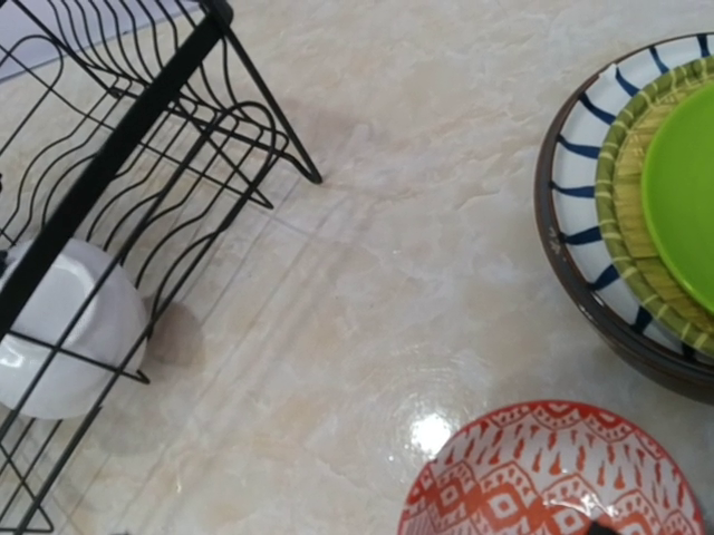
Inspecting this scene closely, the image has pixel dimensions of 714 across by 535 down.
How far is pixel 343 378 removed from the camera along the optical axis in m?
0.315

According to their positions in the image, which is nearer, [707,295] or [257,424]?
[707,295]

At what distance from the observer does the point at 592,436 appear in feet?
0.715

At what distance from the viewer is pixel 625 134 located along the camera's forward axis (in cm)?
26.7

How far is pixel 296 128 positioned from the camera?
0.414 m

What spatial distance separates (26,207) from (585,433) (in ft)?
1.726

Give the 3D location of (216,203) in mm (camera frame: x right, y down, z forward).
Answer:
(-99, -47, 411)

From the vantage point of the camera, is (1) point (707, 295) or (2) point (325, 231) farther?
(2) point (325, 231)

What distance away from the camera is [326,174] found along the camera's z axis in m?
0.384

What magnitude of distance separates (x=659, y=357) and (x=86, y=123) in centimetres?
54.0

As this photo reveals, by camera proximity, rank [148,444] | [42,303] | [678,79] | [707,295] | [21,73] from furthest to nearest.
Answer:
[21,73] > [148,444] > [42,303] > [678,79] > [707,295]

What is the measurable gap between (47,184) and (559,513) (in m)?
0.518

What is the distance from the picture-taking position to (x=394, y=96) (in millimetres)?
392

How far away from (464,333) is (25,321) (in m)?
0.245

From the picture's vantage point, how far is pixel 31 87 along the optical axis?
0.629m

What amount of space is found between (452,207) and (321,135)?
0.120 m

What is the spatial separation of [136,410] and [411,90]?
28.8 centimetres

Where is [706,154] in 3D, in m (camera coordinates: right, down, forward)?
(0.172, -0.055, 0.246)

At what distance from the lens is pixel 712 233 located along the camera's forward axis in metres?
0.232

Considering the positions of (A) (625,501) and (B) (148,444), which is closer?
(A) (625,501)

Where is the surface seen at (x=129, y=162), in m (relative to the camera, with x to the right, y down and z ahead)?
(-0.194, -0.093, 0.474)

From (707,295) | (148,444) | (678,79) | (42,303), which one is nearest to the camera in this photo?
(707,295)

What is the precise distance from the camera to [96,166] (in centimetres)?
23.9
